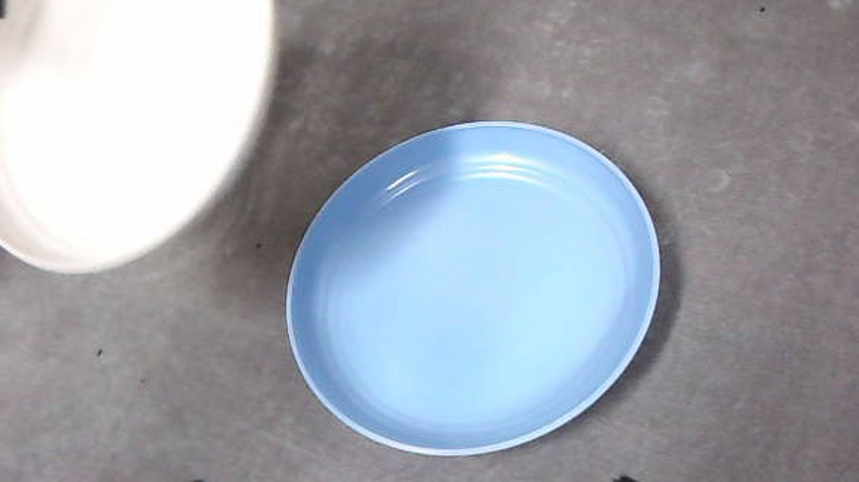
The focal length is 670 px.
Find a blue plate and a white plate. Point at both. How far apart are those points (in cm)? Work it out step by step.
Blue plate: pixel (474, 289), depth ~ 37.1 cm
White plate: pixel (107, 104), depth ~ 34.7 cm
Offset in the image plane ~ 21.3 cm
Depth offset = 37.1 - 34.7 = 2.4 cm
Distance = sqrt(offset in the image plane**2 + depth offset**2) = sqrt(21.3**2 + 2.4**2) = 21.4 cm
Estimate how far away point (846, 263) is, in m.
0.33
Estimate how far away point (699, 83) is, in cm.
39.4
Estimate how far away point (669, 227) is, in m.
0.36
